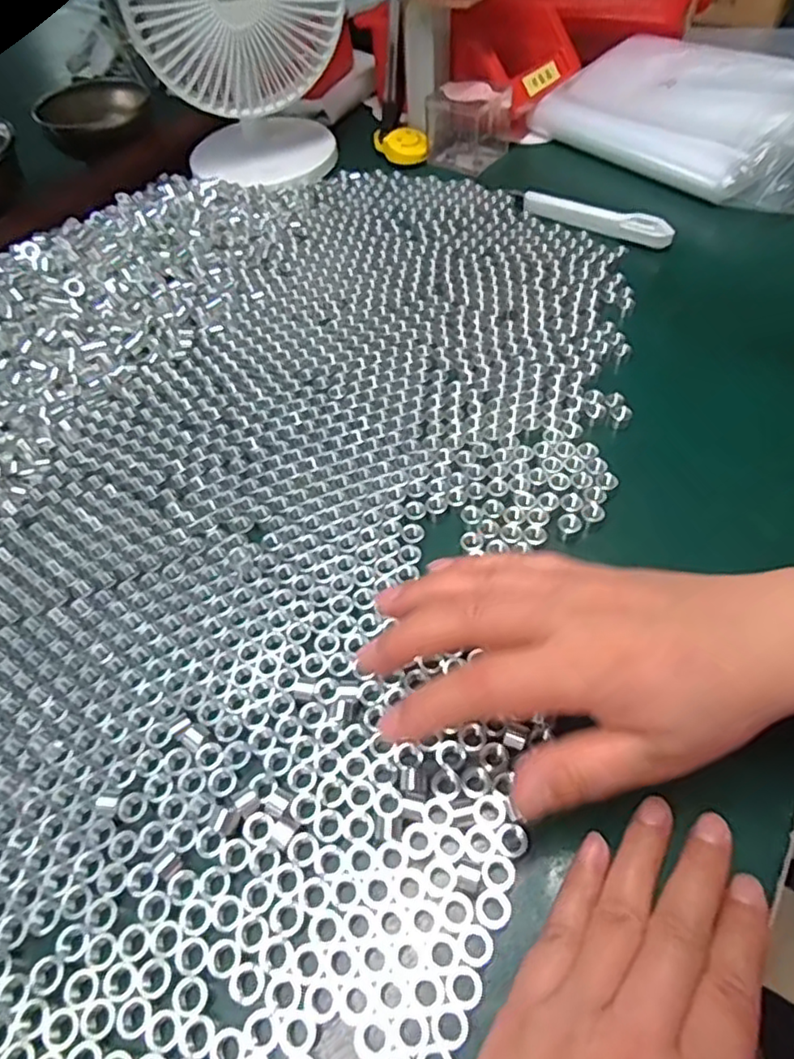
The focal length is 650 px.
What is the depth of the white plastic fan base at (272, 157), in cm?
59.7
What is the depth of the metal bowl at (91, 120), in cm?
62.6
